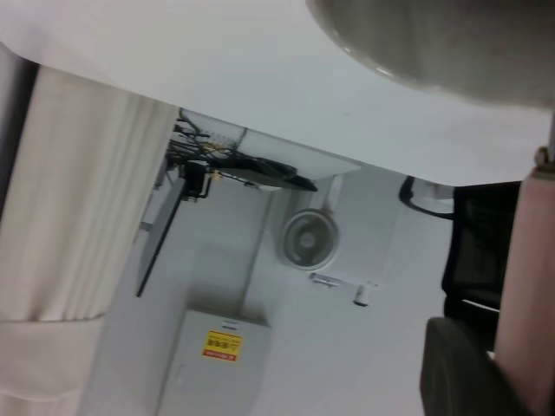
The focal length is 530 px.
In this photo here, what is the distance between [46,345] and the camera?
741 millimetres

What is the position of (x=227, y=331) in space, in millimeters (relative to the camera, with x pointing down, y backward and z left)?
(703, -3115, 268)

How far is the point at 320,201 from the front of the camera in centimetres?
265.4

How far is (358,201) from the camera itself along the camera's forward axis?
2.90 m

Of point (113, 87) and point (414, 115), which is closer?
point (414, 115)

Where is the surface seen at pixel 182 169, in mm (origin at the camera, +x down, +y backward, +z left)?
(-183, -2236, 384)

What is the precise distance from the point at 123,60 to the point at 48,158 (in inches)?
9.04

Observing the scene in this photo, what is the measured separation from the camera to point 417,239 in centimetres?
320.8

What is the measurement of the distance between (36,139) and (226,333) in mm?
2552

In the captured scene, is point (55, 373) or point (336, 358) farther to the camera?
point (336, 358)

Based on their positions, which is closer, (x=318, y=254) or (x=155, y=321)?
(x=318, y=254)

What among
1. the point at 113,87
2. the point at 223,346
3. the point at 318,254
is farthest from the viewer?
the point at 223,346

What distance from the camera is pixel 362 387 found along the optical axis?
127.58 inches

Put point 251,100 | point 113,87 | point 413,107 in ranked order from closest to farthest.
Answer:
1. point 413,107
2. point 251,100
3. point 113,87

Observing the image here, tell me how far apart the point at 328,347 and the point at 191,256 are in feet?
3.27

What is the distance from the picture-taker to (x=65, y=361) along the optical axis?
2.498 feet

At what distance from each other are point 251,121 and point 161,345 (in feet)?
8.80

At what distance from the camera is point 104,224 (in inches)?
29.90

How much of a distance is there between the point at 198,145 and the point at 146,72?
1086 mm

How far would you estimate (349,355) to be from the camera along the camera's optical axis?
3.22 meters

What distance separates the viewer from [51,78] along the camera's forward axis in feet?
2.26

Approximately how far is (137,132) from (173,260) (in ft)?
7.99

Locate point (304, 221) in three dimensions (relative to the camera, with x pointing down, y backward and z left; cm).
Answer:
(4.3, -254.6, -15.4)
